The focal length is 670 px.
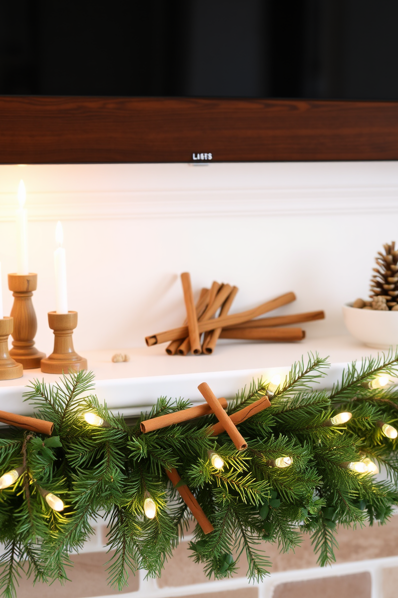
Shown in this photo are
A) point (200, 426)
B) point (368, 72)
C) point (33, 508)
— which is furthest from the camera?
point (368, 72)

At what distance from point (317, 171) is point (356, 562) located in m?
0.72

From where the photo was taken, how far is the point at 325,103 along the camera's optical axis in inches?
42.3

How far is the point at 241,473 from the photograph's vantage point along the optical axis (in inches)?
33.6

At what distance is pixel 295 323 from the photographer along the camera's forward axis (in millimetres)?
1145

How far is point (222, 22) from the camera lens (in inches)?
40.3

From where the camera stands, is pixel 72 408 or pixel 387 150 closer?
pixel 72 408

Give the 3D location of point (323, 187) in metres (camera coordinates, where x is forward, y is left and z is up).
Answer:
(1.16, -0.22, 0.19)

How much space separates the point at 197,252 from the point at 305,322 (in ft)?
0.75

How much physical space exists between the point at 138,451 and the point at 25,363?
0.78 ft

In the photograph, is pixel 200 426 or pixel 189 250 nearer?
pixel 200 426

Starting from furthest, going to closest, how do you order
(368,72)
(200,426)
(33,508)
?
(368,72) → (200,426) → (33,508)

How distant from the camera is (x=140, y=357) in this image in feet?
3.37

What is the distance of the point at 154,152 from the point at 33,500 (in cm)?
53

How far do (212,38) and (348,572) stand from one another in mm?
956

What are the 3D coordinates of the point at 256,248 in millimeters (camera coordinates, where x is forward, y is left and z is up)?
(1145, -98, 86)

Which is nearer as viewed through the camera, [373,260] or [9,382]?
[9,382]

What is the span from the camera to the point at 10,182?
1024mm

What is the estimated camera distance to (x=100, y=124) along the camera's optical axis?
3.22ft

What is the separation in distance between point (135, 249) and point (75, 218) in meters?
0.11

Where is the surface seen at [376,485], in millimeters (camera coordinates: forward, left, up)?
(881, -236, -248)

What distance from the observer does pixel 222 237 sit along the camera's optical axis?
113 cm

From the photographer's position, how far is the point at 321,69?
1.07m
